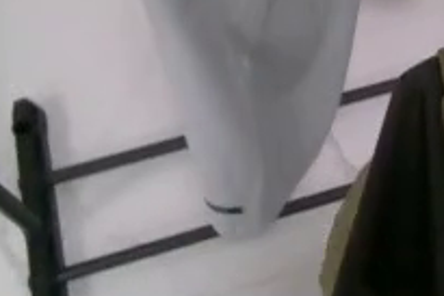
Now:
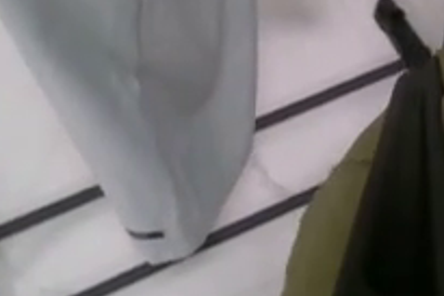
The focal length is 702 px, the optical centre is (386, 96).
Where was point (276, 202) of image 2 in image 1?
[347, 181]
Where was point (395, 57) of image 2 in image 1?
out of view
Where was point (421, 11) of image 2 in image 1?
out of view
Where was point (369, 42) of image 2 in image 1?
out of view
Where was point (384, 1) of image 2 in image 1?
out of view
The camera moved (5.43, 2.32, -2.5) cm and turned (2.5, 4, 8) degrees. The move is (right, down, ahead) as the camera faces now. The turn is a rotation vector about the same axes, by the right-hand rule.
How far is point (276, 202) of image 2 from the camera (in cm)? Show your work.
Match in image 1: (347, 181)
Lens distortion: small
Without the rotation = (347, 181) rotated by (-2.5, -4, -8) degrees = (312, 221)
Parallax in x = 312 − 276 = 36 px
Pixels from centre = 312 − 386 = -74 px
Depth = (focal length × move right − pixels from centre × move ahead) ÷ parallax = (702 × 5.43 − (-74) × (-2.5)) ÷ 36 = (3811.86 − 185) ÷ 36 = 3626.86 ÷ 36 = 100.7 cm
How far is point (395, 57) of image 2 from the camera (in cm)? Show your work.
Match in image 1: out of view, so can't triangulate
Depth ≈ 113.7 cm
